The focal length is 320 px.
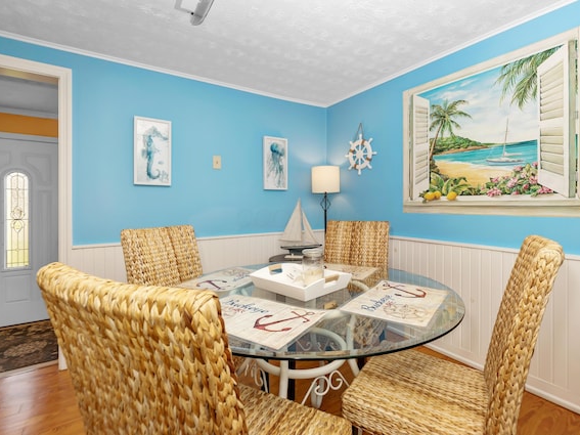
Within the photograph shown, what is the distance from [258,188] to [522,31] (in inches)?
95.1

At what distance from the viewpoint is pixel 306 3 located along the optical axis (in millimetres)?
1882

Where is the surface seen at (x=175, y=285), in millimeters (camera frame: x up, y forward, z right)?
(-371, 1795, -627)

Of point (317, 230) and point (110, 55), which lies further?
point (317, 230)

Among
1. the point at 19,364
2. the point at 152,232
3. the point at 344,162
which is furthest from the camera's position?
the point at 344,162

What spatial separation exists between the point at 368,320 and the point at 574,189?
159 centimetres

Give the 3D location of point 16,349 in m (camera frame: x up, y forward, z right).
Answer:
(-1.11, 2.80, -2.30)

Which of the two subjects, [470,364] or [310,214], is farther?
[310,214]

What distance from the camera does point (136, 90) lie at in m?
2.72

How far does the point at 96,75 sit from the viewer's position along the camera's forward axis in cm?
256

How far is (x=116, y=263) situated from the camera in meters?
2.65

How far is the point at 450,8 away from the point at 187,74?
2.14 meters

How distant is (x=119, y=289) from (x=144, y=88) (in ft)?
8.99

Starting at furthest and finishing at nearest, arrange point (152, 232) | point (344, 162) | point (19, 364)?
point (344, 162), point (19, 364), point (152, 232)

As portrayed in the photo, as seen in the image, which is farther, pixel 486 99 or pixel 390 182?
pixel 390 182

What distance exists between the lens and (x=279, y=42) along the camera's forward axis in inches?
92.2

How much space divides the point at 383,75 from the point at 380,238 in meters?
1.52

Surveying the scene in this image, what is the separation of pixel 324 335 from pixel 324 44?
2.11m

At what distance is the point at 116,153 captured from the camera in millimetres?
2647

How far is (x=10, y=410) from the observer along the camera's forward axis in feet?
6.41

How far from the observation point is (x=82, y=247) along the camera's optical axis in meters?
2.50

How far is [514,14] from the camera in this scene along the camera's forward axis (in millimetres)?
1967

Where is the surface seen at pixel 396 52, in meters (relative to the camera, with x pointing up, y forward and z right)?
(1.27, 2.47, 0.82)
